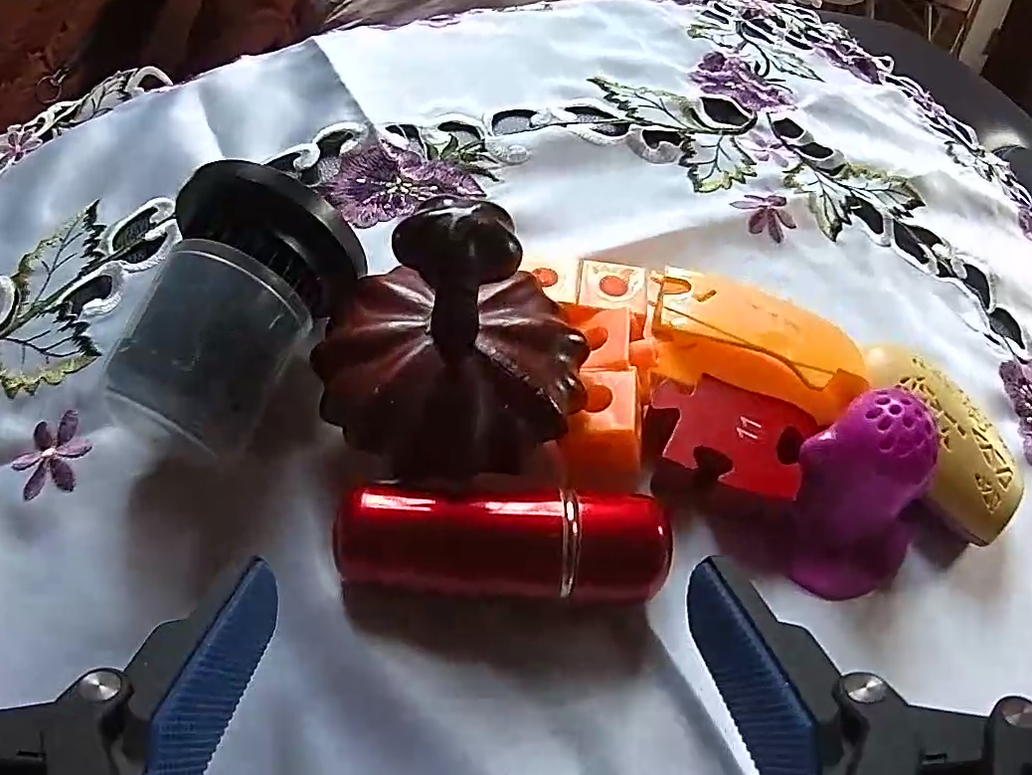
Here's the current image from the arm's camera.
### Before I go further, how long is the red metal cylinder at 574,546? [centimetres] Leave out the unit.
7.3

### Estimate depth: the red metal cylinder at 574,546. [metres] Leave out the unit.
0.125

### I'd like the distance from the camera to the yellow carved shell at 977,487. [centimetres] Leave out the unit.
13.3

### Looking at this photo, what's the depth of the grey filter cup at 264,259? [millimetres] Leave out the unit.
137

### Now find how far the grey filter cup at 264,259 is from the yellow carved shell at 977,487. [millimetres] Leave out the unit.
205

